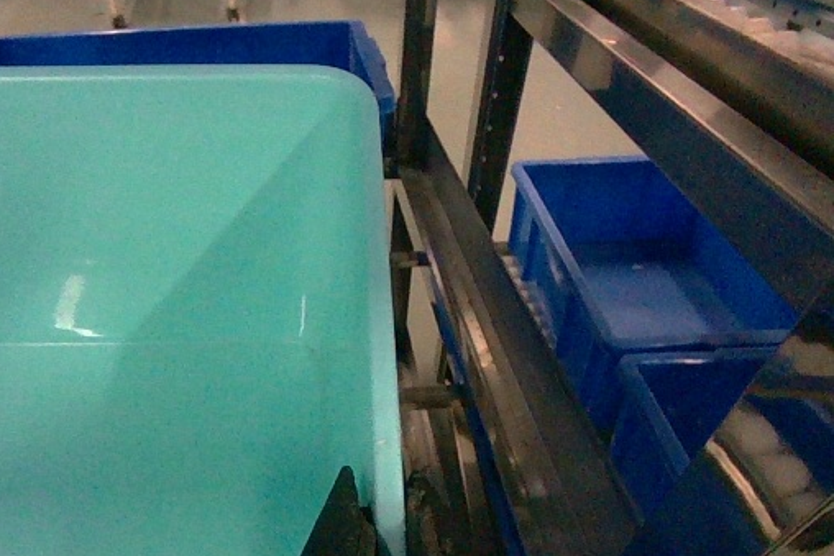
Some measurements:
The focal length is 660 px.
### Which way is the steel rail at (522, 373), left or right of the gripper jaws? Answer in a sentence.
Relative to the end effector, the steel rail at (522, 373) falls on the right.

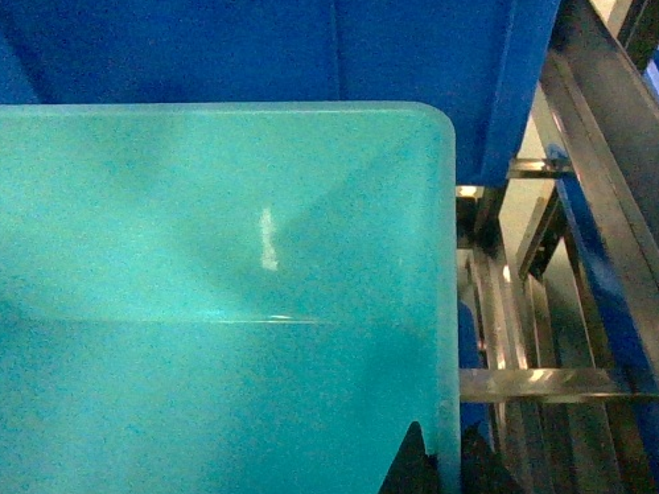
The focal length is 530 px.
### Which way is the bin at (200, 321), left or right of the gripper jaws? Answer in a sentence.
Relative to the end effector, the bin at (200, 321) falls on the left.

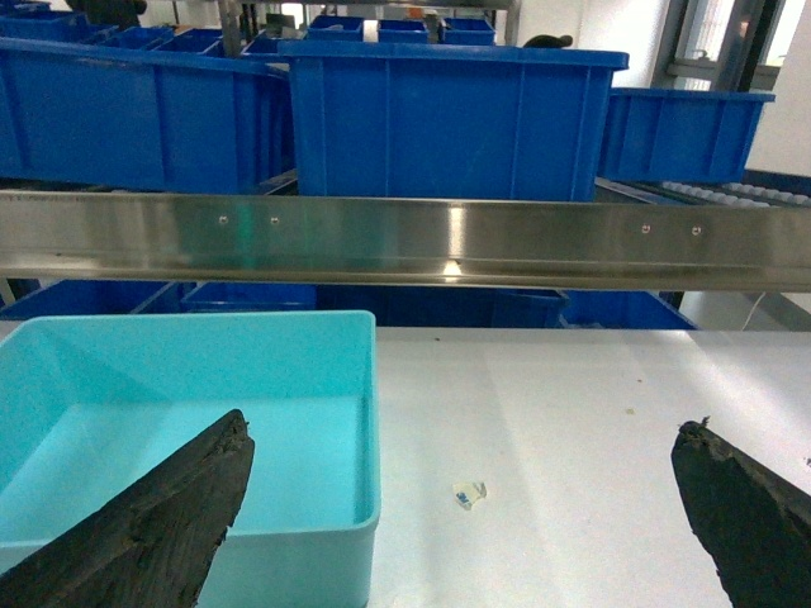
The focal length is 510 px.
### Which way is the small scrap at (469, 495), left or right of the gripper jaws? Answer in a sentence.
Relative to the end effector, the small scrap at (469, 495) falls on the right.

